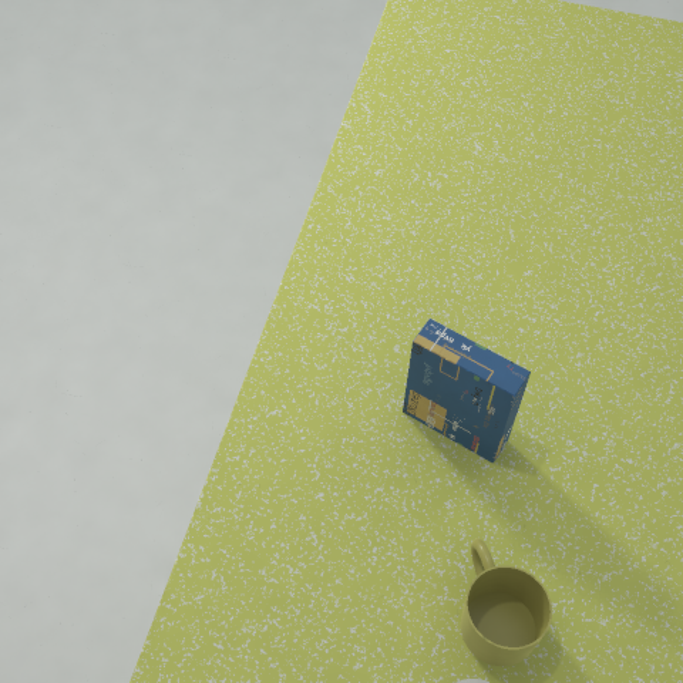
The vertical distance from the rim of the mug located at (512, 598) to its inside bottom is 5.6cm.
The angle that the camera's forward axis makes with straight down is 33 deg.
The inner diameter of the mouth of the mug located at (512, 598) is 6.9cm.
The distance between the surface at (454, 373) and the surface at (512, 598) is 21.0cm.
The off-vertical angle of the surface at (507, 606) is 90 deg.
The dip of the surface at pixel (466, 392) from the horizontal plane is 90 deg.
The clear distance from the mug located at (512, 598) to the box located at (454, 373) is 9.6cm.
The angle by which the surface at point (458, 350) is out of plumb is 90 deg.
